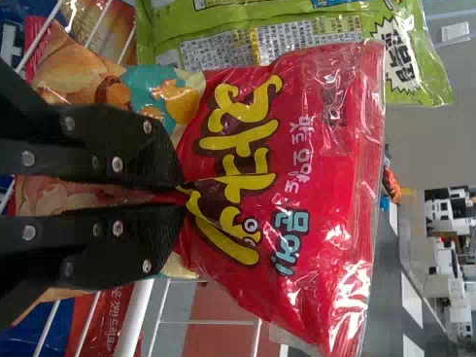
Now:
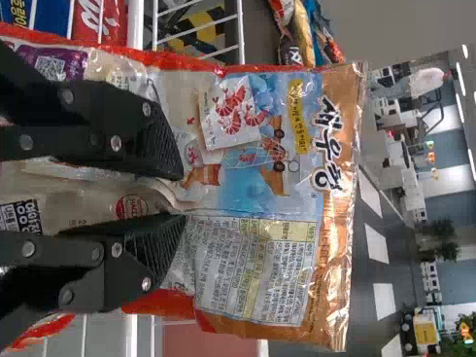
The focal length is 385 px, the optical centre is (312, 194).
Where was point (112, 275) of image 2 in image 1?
on the gripper
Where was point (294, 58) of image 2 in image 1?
hidden
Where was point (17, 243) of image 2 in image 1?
on the gripper
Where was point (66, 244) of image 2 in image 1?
on the gripper
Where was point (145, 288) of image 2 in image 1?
on the gripper
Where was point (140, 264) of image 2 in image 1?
on the gripper
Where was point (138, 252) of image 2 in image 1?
on the gripper
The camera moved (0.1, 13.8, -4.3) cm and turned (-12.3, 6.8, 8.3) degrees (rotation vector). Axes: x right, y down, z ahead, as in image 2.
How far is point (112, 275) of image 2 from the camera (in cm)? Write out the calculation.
In image 1: it moves with the camera, so can't triangulate
Depth by eye ≈ 13.0 cm
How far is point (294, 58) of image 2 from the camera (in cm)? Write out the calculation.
In image 1: hidden, so can't triangulate
Depth by eye ≈ 112.6 cm
